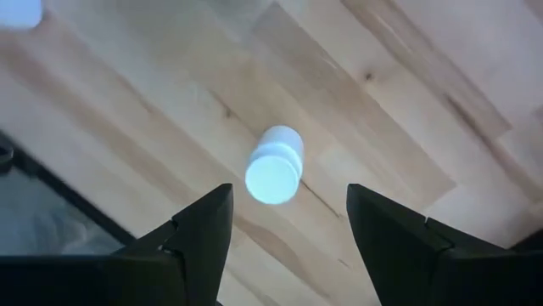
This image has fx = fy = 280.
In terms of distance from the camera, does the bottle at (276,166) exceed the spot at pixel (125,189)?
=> No
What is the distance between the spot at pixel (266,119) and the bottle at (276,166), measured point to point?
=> 74 millimetres
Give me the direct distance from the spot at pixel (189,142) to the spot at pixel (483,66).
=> 244 millimetres
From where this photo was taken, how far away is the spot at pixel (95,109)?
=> 259 millimetres
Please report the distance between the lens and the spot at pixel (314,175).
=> 249 millimetres
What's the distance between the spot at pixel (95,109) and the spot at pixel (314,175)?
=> 214 millimetres
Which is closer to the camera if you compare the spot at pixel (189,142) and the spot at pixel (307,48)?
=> The spot at pixel (307,48)
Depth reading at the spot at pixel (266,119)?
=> 238 millimetres
